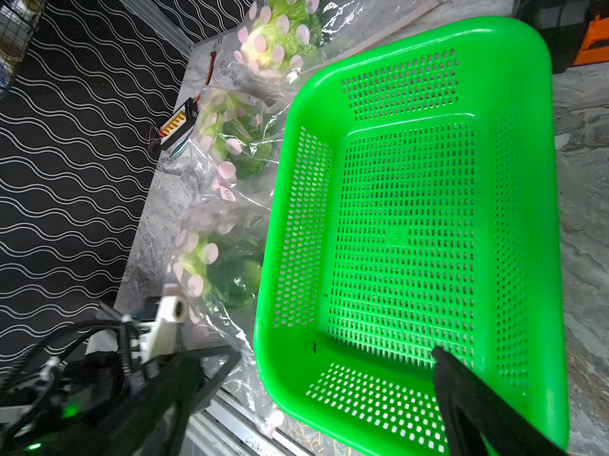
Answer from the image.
Is the gripper to the left of the green basket at 412,255 in the image?
Yes
How much does the wrist need to advance for the fingertips to be even with the green basket at 412,255 in cm?
The green basket at 412,255: 20.5 cm.
